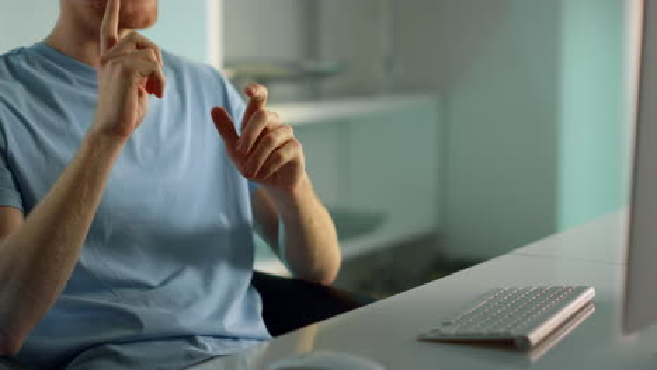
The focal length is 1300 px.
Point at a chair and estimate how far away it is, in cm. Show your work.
Location: (301, 302)
Edges: (263, 300), (372, 302)
Apparent span = √((372 − 263)² + (302 − 300)²) = 109 px
Real span ≈ 16.9 cm
Depth = focal length × real span ÷ apparent span = 1300 × 16.9 ÷ 109 = 201.6 cm
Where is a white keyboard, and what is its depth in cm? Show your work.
Location: (514, 314)
Edges: (419, 337), (594, 295)
Apparent span = √((594 − 419)² + (337 − 295)²) = 180 px
Real span ≈ 21.5 cm
Depth = focal length × real span ÷ apparent span = 1300 × 21.5 ÷ 180 = 155.3 cm
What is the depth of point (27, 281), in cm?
170.6
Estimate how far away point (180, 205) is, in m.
1.932
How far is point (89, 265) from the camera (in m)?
1.832
